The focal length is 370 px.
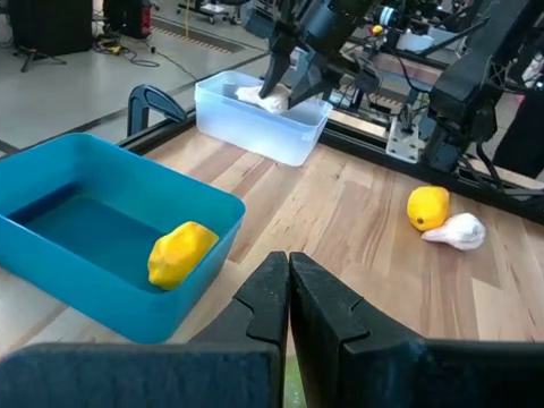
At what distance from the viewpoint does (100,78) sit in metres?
2.915

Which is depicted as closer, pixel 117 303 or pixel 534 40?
pixel 117 303

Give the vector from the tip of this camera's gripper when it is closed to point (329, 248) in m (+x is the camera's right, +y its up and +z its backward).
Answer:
(0.054, -0.027, -0.281)

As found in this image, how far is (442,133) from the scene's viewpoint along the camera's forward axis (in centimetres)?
55.0

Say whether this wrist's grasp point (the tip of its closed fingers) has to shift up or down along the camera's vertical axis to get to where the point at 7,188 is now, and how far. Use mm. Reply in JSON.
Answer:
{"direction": "up", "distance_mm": 32}

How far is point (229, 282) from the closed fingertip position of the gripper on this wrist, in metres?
0.220

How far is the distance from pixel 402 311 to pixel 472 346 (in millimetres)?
331

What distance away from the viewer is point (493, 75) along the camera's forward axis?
1.580 feet

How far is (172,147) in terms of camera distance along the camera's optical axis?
48.4cm

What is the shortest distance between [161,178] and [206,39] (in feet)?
15.676

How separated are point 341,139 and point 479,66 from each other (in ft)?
0.682

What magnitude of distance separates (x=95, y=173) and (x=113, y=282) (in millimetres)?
169

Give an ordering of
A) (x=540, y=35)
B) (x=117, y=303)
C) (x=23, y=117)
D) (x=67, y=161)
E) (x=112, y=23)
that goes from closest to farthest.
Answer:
(x=117, y=303) → (x=67, y=161) → (x=540, y=35) → (x=23, y=117) → (x=112, y=23)

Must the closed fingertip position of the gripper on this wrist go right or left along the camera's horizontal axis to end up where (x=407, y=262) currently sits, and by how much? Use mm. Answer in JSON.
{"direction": "right", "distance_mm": 140}

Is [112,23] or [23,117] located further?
[112,23]

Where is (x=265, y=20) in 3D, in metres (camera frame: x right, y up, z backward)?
(-0.007, 0.194, -0.389)

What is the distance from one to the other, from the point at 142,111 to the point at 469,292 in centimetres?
47.9

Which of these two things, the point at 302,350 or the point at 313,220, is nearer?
the point at 302,350

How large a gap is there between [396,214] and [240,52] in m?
4.340

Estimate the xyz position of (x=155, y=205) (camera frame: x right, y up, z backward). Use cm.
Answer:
(-11.0, -0.2, -34.3)

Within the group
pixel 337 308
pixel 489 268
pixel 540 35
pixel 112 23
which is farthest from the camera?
pixel 112 23

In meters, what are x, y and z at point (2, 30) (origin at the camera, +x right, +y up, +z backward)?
(-2.412, 1.560, -3.169)

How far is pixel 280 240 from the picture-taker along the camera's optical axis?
383 millimetres

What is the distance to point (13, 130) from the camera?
6.651ft

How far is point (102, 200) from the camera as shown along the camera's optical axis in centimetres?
35.8

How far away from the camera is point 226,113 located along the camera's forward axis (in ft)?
1.666

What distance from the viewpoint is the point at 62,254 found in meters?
0.225
